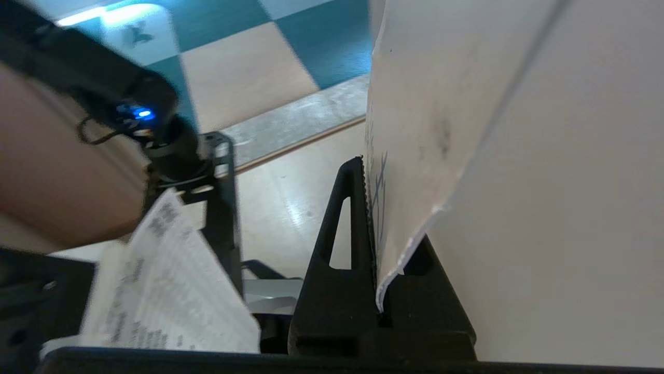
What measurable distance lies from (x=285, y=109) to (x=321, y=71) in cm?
30.7

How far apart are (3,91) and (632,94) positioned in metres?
1.149

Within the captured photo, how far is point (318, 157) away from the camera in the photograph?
4.244ft

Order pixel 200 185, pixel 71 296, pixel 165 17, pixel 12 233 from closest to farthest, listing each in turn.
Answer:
pixel 71 296, pixel 200 185, pixel 12 233, pixel 165 17

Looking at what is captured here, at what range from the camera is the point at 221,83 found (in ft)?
5.709

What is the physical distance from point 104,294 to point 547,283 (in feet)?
1.634

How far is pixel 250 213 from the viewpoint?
3.989 ft

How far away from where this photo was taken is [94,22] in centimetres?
260.2

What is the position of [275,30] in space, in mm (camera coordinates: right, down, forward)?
(-339, -924, 1932)

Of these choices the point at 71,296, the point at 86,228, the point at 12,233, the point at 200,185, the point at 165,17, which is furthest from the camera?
the point at 165,17

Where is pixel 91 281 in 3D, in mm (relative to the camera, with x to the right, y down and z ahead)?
(-156, 59, 212)

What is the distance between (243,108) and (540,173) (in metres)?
1.405

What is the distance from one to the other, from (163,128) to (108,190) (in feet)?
2.660

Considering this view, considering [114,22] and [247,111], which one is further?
[114,22]

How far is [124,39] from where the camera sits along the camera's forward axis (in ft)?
7.640

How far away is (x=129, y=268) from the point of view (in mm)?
243

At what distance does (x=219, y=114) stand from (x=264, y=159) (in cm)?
44.1

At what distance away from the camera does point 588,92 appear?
31.1 centimetres

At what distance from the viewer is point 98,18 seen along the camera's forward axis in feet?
8.623

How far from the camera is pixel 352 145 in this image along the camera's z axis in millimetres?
1278

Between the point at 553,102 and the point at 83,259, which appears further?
the point at 553,102

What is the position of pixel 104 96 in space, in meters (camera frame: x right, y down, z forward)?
(-0.264, -0.106, 0.378)

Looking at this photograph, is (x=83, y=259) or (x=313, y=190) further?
(x=313, y=190)
